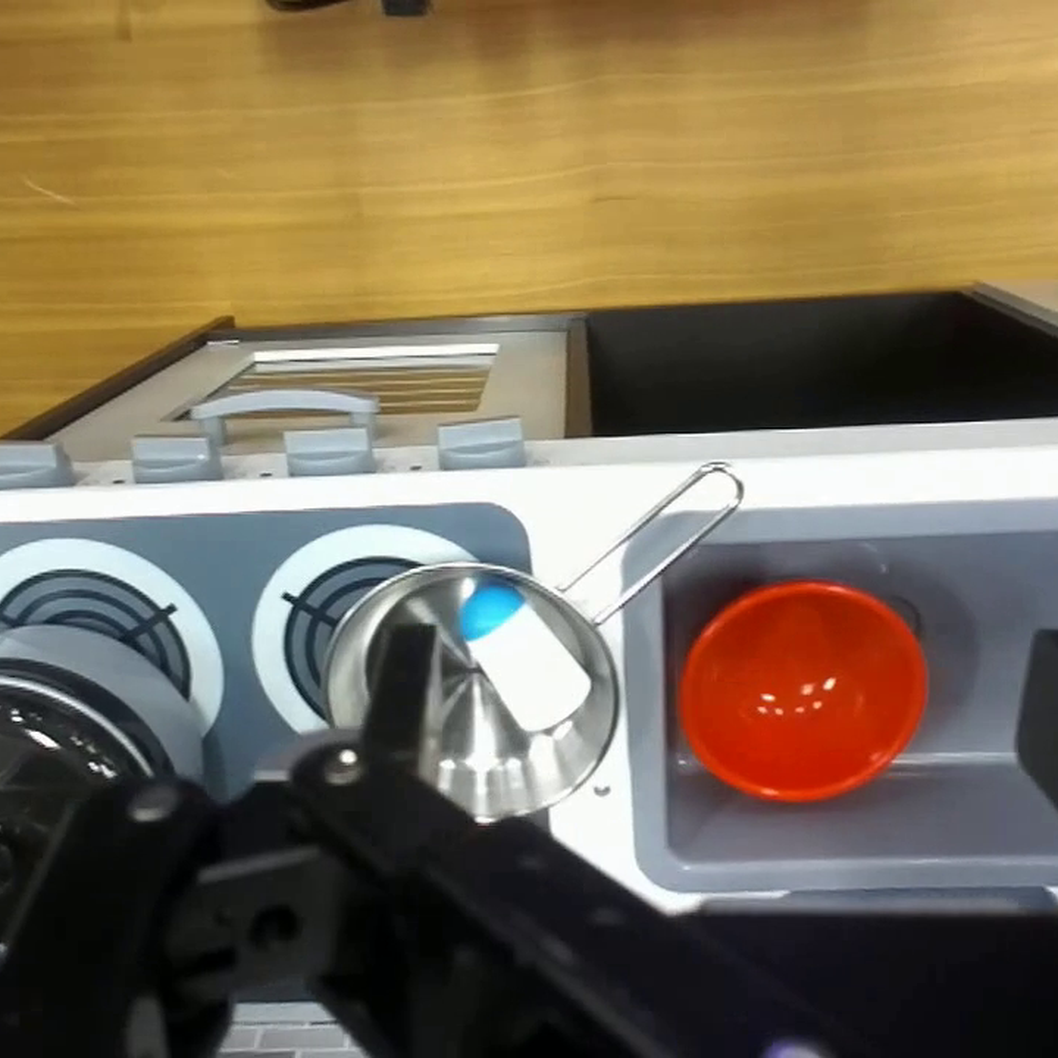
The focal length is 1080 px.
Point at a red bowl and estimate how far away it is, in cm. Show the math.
Location: (807, 670)
Edge pixels: (679, 691), (926, 691)
Apparent span = 926 - 679 = 247 px
Actual span: about 10.7 cm
Distance = focal length * actual span / apparent span = 1080 * 10.7 / 247 = 46.8 cm
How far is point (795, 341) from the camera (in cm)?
85.2
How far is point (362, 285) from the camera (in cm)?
91.3
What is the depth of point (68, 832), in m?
0.104
